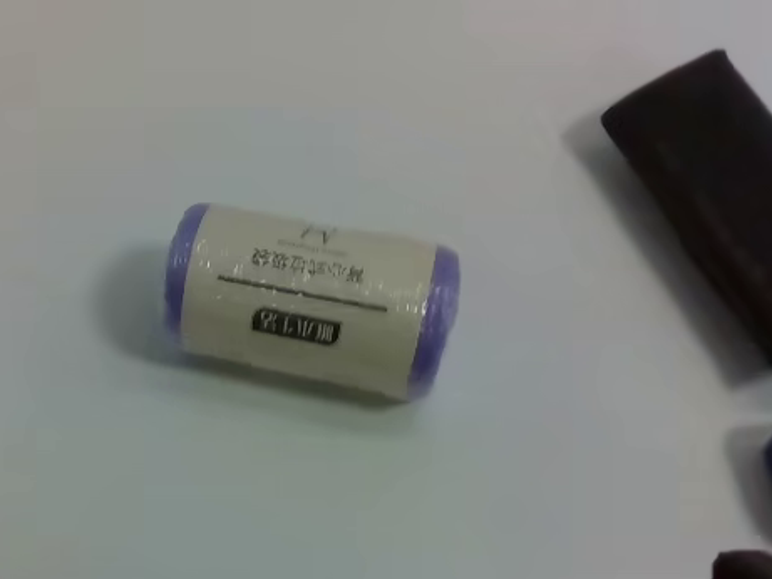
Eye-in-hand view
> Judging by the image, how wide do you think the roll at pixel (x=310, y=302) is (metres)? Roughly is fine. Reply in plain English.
0.06 m, roughly.
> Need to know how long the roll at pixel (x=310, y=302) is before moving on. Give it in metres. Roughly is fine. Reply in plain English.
Approximately 0.11 m.
